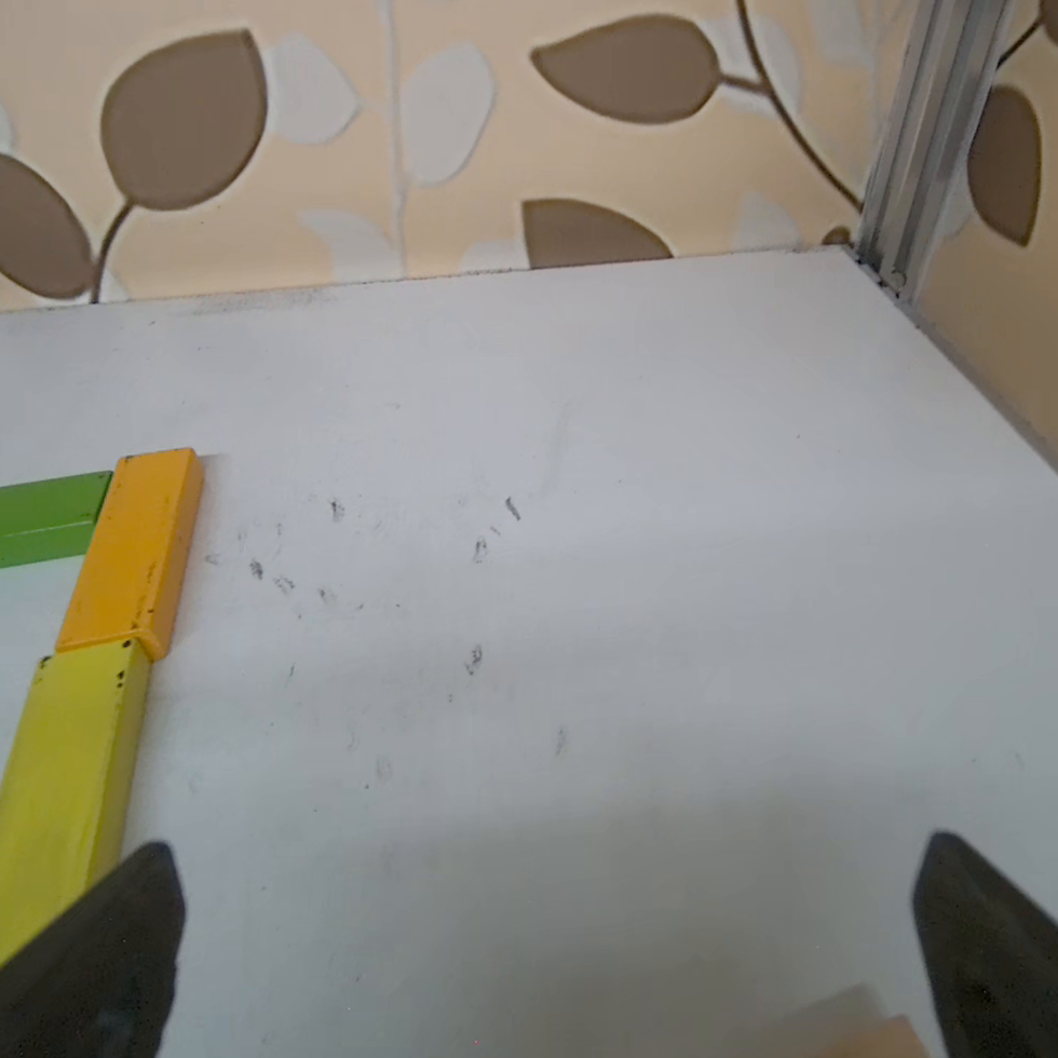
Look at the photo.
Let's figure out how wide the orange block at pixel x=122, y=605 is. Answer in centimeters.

My estimate is 3.5 cm.

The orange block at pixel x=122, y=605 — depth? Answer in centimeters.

Approximately 24.1 cm.

